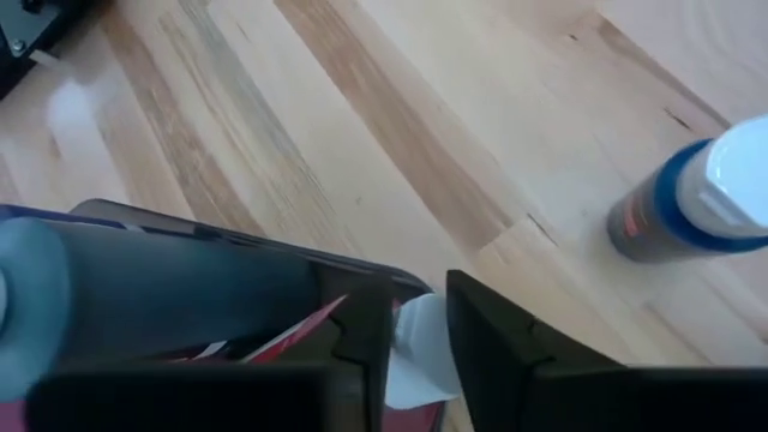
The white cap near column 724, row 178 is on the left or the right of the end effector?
right
